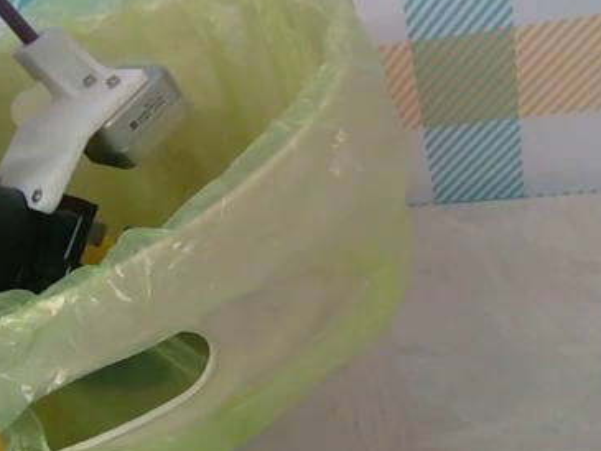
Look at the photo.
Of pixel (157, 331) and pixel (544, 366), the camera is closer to pixel (157, 331).
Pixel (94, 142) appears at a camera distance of 27.2 centimeters.
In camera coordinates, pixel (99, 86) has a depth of 27.1 centimeters.
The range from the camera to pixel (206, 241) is 17.4 centimeters.
